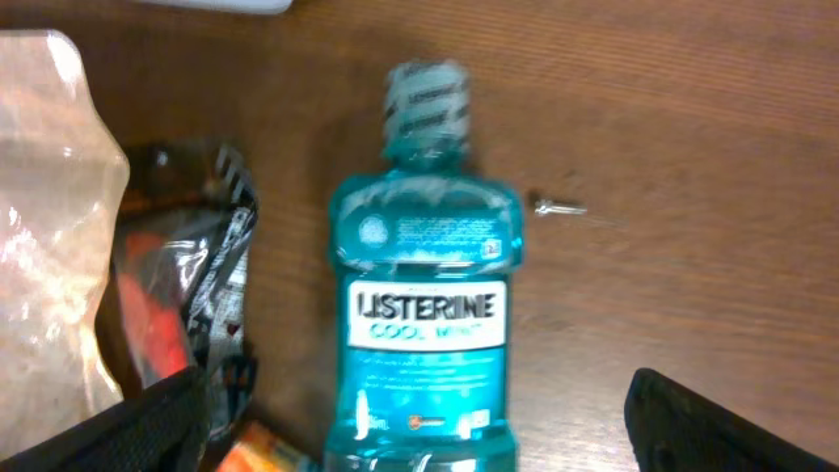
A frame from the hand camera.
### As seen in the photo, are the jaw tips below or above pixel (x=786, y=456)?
above

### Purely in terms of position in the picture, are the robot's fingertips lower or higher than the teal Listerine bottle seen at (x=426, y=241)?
lower

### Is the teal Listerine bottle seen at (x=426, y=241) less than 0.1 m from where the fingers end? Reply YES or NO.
YES

